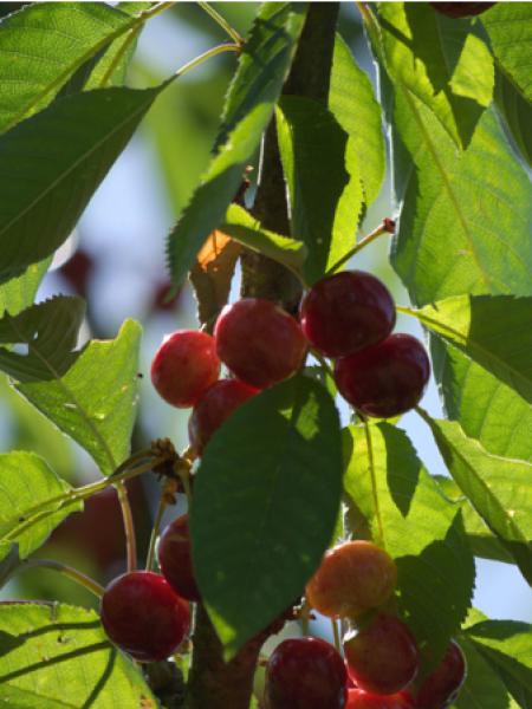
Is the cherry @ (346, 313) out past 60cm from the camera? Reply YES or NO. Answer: NO
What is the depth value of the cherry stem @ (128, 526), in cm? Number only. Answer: 53.5
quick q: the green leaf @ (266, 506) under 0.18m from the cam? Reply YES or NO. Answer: NO
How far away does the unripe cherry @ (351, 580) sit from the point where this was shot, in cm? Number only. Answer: 47.1
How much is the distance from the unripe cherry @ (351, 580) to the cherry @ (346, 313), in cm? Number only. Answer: 6.8
